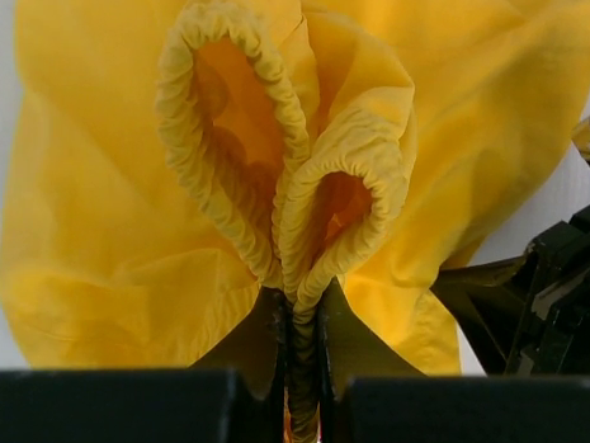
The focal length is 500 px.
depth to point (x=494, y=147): 0.278 meters
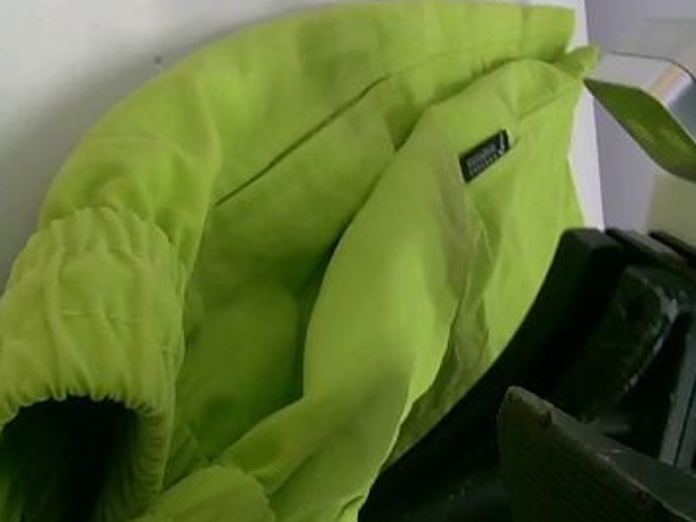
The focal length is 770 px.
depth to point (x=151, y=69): 0.192 meters
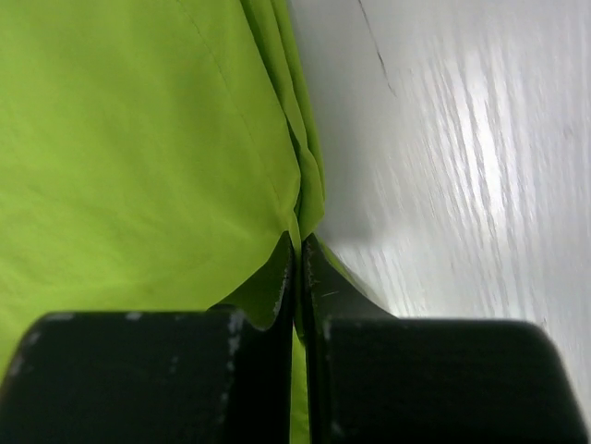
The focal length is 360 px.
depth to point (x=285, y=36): 0.125 meters
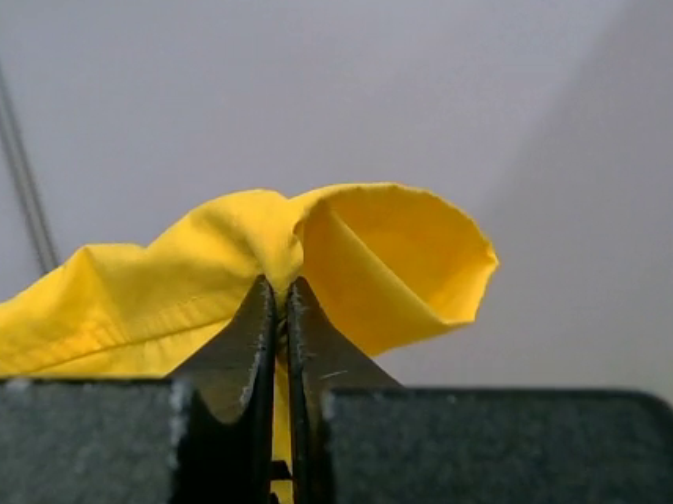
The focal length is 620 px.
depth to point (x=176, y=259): 0.169 meters
